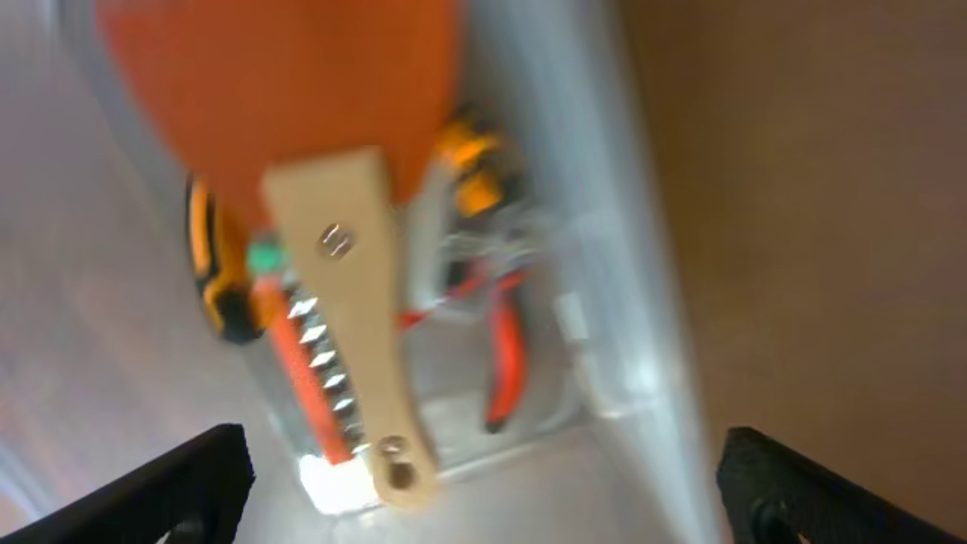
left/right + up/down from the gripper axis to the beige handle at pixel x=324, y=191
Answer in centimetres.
To line the gripper up with the beige handle at pixel x=324, y=191 in its own frame, it should move 4.7 centimetres left and 3.1 centimetres up.
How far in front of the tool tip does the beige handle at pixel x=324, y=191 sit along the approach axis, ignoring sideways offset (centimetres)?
The fingertips would come level with the beige handle at pixel x=324, y=191 after a forward move of 7.2 centimetres.
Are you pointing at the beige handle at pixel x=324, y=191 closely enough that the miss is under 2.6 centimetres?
no
